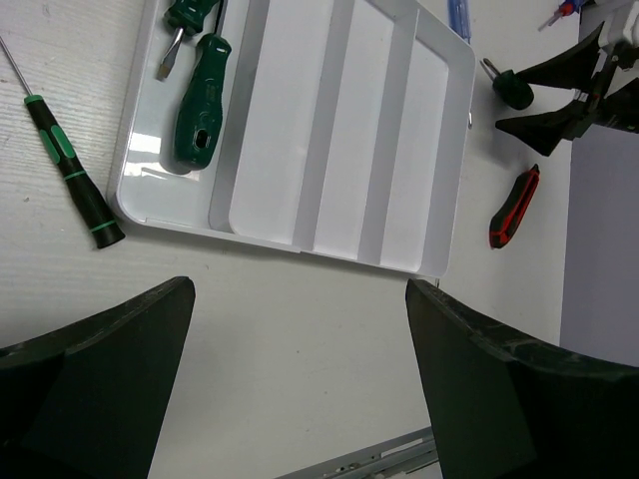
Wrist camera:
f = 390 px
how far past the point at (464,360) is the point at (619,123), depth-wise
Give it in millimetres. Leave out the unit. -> 352
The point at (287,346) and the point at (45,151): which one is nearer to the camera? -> point at (45,151)
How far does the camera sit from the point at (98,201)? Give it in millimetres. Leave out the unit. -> 246
